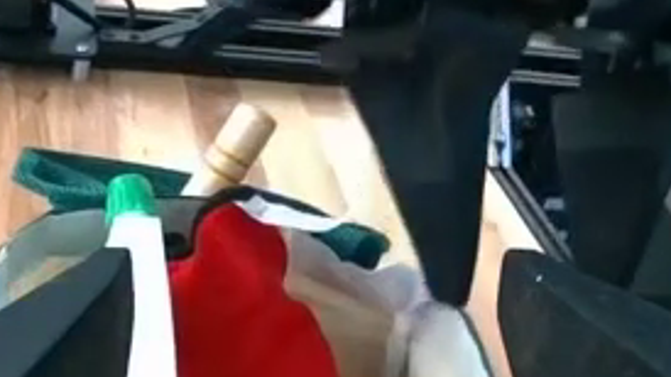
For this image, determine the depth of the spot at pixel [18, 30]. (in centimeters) about 58.5 cm
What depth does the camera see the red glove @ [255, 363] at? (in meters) about 0.251 m
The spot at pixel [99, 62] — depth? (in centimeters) about 61.9 cm
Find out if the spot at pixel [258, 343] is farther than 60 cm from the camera nope
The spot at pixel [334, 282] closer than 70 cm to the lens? yep
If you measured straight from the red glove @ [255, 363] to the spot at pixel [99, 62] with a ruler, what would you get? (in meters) about 0.433 m
